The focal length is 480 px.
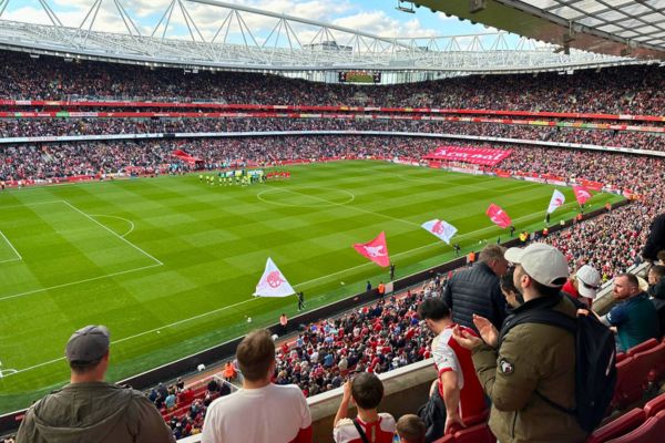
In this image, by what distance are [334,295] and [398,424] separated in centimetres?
1988

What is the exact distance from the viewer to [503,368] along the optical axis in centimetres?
306

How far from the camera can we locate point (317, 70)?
78.1 m

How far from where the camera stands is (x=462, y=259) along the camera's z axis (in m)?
26.8

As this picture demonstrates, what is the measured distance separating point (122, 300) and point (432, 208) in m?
26.3

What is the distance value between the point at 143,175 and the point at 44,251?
85.4ft

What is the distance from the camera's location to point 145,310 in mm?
21188

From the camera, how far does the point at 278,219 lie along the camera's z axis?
35906 millimetres

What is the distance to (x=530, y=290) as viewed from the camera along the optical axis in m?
3.20

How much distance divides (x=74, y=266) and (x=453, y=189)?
35.7 m

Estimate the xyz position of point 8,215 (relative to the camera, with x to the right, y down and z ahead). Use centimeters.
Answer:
(-2345, -44, 3466)

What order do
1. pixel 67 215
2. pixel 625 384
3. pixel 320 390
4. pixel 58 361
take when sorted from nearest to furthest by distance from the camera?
pixel 625 384
pixel 320 390
pixel 58 361
pixel 67 215

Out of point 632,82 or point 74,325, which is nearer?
point 74,325

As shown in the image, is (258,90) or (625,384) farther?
(258,90)

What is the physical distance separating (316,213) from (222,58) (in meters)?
44.5

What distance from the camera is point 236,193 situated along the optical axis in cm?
4491

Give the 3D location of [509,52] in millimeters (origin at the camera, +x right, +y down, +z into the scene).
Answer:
(26569, -25403, 72000)

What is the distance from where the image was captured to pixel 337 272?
85.5ft

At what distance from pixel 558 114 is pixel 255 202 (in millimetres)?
46087

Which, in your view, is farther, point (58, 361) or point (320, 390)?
point (58, 361)

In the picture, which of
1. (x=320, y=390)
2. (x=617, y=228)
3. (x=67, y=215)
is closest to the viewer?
(x=320, y=390)

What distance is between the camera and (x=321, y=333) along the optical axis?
17.9 metres

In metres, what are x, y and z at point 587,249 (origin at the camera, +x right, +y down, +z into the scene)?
(13.17, 1.46, 24.70)
